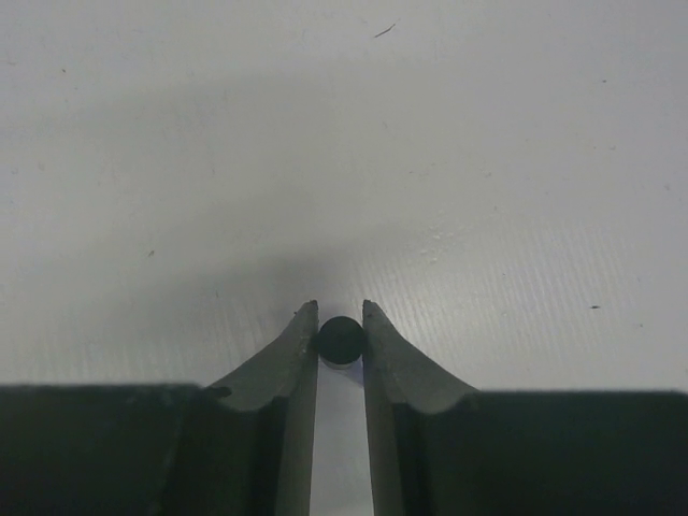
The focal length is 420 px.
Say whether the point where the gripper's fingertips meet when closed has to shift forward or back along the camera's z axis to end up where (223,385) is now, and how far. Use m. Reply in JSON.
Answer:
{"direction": "back", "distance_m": 0.068}

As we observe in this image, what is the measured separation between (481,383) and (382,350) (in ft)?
0.356

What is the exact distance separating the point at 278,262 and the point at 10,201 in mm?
127

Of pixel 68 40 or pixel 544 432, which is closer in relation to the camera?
pixel 544 432

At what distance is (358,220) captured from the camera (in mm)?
200

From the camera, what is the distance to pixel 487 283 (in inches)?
7.86

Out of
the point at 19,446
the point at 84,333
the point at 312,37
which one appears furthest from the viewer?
the point at 312,37

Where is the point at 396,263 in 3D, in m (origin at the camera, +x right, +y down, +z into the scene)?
(0.024, 0.000, 0.198)

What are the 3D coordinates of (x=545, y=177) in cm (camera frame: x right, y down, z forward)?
(10.1, -4.3, 21.0)

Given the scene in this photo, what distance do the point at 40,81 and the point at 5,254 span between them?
0.085 m

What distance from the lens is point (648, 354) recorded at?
0.654 feet

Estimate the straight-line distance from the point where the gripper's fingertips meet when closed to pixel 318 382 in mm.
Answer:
54

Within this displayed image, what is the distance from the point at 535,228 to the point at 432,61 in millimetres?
100

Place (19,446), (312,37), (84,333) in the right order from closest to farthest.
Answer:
1. (19,446)
2. (84,333)
3. (312,37)

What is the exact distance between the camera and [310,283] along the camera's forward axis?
7.65 inches

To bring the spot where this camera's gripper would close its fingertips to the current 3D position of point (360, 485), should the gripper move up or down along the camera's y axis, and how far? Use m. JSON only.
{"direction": "down", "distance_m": 0.080}

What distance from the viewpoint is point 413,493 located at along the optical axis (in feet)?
0.232

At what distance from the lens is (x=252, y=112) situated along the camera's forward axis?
0.205 metres

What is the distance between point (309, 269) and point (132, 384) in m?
0.090

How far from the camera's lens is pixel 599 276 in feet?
0.668

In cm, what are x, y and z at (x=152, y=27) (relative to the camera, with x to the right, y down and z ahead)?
(-9.7, -11.8, 20.8)

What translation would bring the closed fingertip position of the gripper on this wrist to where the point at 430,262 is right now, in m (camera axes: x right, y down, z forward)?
(0.042, -0.018, 0.050)

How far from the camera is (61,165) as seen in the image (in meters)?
0.195

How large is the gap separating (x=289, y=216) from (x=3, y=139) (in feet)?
0.456

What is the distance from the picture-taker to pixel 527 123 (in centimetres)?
21.3
